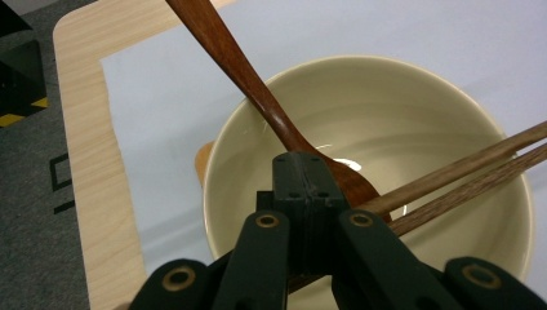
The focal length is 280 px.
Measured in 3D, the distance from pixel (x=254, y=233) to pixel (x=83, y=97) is 26 centimetres.
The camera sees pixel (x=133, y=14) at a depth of 27 centimetres.
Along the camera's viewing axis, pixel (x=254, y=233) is 7 centimetres out.
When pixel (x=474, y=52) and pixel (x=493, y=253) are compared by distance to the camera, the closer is pixel (x=493, y=253).
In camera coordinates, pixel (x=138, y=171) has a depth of 20 centimetres.
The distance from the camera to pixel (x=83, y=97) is 25 centimetres.
